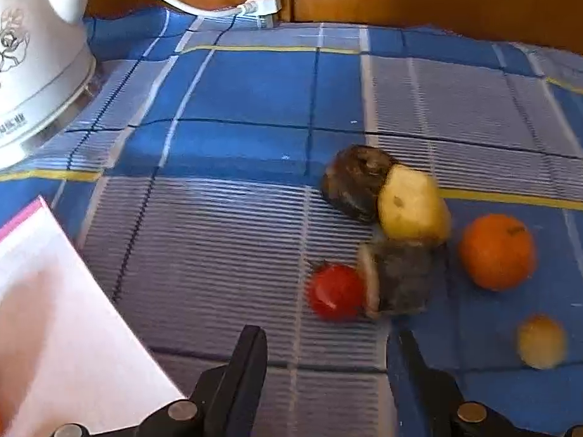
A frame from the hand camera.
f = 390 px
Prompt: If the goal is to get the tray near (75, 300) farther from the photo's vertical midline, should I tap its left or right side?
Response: right

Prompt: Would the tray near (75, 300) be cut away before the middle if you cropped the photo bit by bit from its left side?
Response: yes

